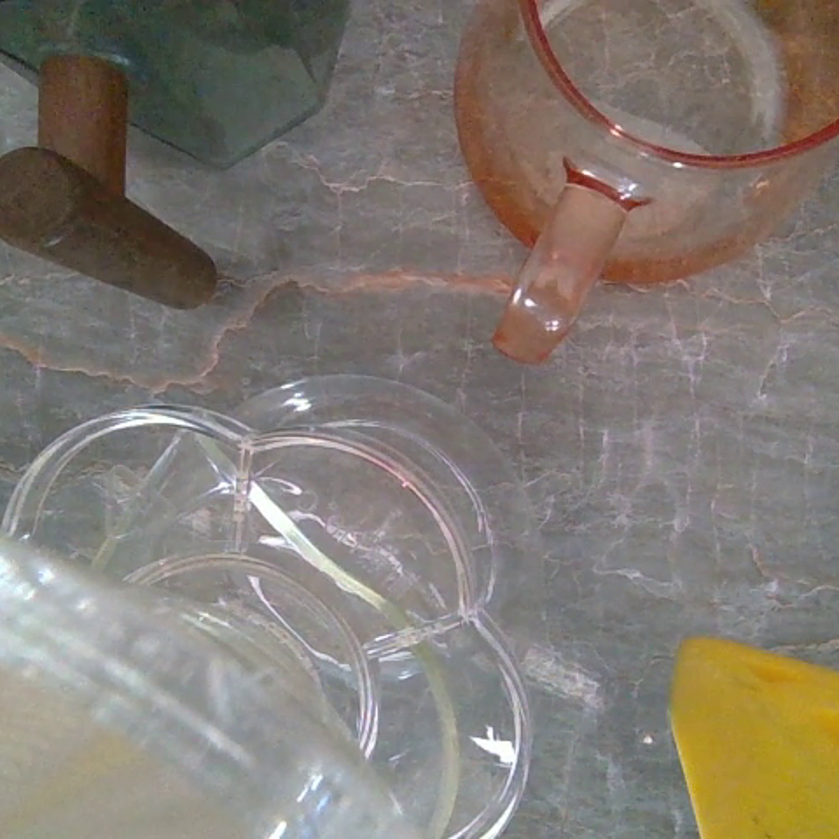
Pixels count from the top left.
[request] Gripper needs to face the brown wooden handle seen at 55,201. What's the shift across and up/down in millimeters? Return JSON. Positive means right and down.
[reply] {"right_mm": -71, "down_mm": -53}
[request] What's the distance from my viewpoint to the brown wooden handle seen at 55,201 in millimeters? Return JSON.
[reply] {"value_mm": 125}
